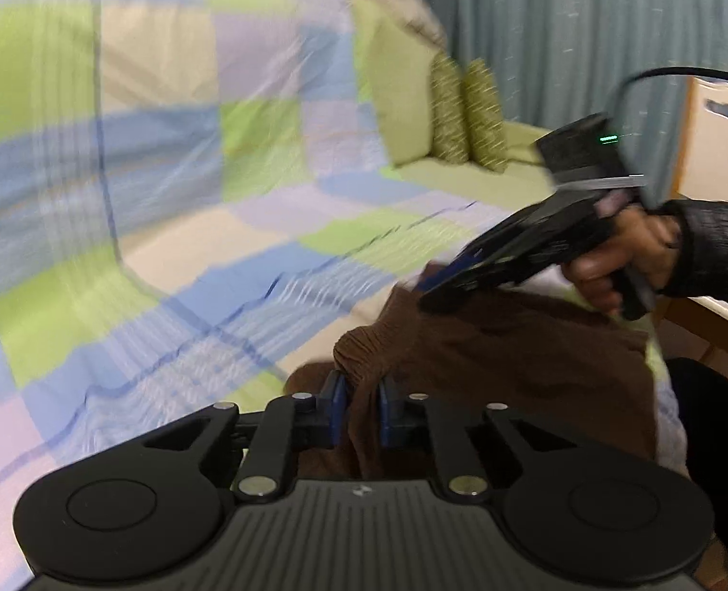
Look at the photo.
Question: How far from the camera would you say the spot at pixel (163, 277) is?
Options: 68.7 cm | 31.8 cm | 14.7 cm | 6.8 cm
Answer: 31.8 cm

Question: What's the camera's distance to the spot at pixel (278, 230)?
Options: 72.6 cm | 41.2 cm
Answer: 41.2 cm

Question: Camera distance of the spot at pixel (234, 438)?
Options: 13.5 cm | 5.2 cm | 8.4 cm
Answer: 8.4 cm

